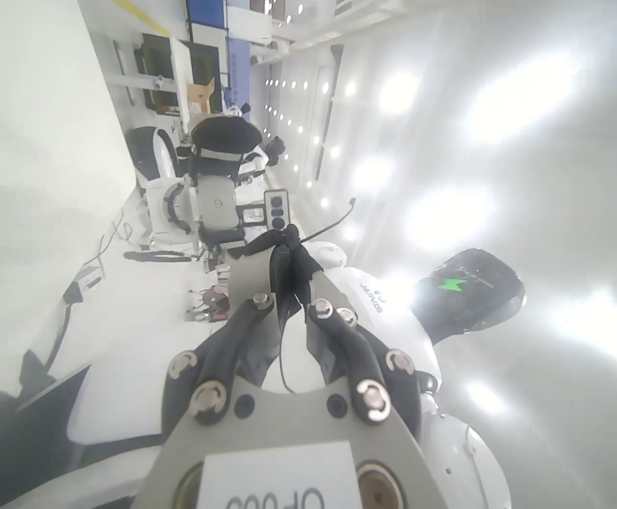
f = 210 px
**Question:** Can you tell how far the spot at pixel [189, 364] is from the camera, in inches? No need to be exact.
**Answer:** 3 in.

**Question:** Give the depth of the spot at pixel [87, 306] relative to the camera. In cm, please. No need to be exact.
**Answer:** 134 cm.

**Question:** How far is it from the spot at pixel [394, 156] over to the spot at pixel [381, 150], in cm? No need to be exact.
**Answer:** 34 cm.

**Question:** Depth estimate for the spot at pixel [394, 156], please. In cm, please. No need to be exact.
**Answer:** 427 cm.

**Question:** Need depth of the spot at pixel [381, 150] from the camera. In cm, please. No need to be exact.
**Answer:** 445 cm.

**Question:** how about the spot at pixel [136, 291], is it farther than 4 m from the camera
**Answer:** Nope.

